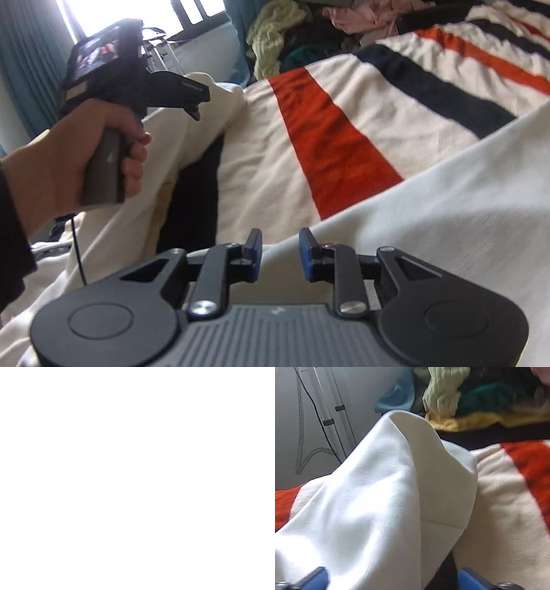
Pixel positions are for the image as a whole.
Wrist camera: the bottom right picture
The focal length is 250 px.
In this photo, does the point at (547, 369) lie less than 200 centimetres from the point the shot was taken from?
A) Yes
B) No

A) Yes

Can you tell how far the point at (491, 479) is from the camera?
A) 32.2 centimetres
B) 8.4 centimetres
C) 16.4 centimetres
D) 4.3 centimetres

A) 32.2 centimetres

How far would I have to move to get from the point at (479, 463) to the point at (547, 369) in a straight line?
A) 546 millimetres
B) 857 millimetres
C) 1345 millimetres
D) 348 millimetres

B) 857 millimetres

